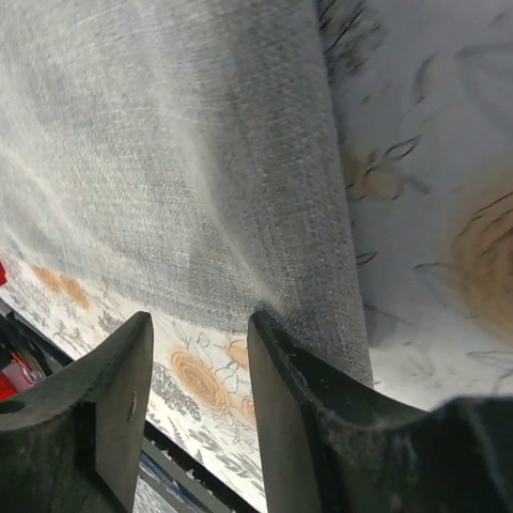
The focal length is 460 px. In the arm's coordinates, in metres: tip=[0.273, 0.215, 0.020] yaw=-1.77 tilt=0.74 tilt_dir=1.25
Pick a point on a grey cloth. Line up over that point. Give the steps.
Grey cloth: at (130, 112)
Spot straight below the gripper: (233, 290)
Gap right in the picture ≈ -0.043 m
Gap up in the picture ≈ 0.052 m
Picture right, in the arm's axes = (cos(yaw), sin(yaw)) = (cos(-1.77), sin(-1.77)) = (-0.198, -0.980)
Picture up, in the arm's axes = (-sin(yaw), cos(yaw)) = (0.980, -0.198)
Move = gap right · picture right + gap up · picture up = -0.043 · (-0.198, -0.980) + 0.052 · (0.980, -0.198) = (0.059, 0.032) m
Target = tip + move = (0.273, 0.215) + (0.059, 0.032) = (0.332, 0.247) m
Distance to move = √(0.059² + 0.032²) = 0.067 m
Lined up to begin with (within 0.02 m)? 0.067 ≥ 0.02, so no
